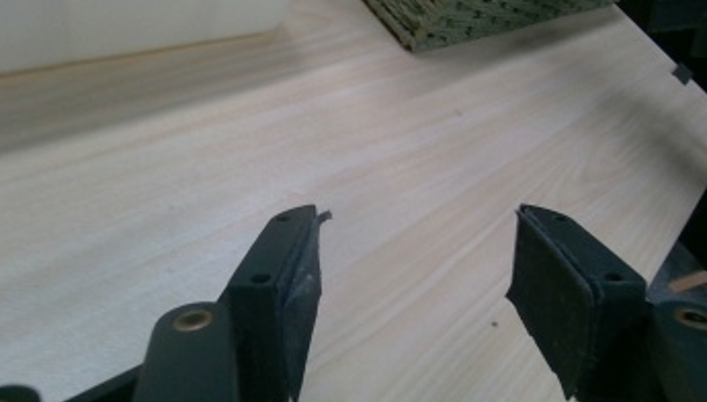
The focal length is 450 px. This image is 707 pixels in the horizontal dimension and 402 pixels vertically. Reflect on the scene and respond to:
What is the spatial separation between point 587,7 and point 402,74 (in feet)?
0.991

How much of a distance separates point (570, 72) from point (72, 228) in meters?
0.366

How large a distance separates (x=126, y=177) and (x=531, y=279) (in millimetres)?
142

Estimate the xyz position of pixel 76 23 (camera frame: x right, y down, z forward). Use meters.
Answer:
(-0.098, -0.063, 0.163)

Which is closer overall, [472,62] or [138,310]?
[138,310]

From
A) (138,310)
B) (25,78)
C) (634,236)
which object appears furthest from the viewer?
(634,236)

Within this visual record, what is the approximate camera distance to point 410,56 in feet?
0.914

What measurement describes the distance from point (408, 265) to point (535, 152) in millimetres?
140

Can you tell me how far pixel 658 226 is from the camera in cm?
29.5

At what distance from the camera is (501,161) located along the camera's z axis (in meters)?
0.261

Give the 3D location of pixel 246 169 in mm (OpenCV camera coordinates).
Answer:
(-44, -13, 187)

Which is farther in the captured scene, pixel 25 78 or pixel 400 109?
pixel 400 109

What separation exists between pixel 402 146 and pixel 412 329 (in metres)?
0.097

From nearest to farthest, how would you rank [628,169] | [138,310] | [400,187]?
[138,310] → [400,187] → [628,169]

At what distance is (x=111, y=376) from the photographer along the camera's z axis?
0.130 meters

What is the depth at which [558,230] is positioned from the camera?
8.4cm

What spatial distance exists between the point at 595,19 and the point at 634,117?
142 mm

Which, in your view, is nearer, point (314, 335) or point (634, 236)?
point (314, 335)

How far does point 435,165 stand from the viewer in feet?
0.771

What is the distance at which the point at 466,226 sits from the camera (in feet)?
0.721

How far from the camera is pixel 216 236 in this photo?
0.544 feet

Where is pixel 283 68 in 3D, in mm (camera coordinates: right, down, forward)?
(-34, -66, 226)

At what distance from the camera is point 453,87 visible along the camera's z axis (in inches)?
11.04
